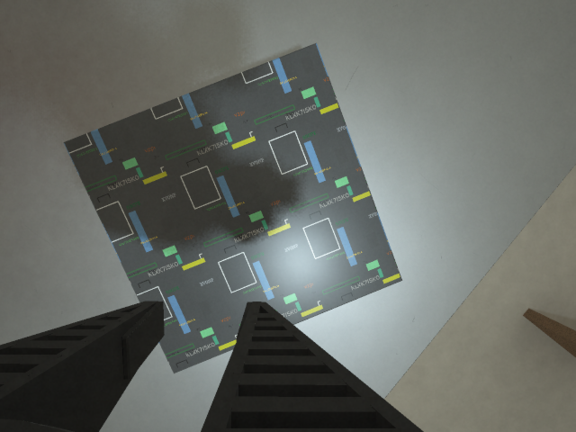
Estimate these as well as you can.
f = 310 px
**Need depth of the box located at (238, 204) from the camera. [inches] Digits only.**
6.9

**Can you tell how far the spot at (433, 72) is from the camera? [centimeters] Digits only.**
22.3

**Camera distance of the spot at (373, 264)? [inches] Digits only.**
7.3

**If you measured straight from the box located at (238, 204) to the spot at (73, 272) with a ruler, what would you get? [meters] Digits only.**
0.142

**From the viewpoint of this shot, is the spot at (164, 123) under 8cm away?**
No.

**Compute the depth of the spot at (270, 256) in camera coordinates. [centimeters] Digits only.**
18.1

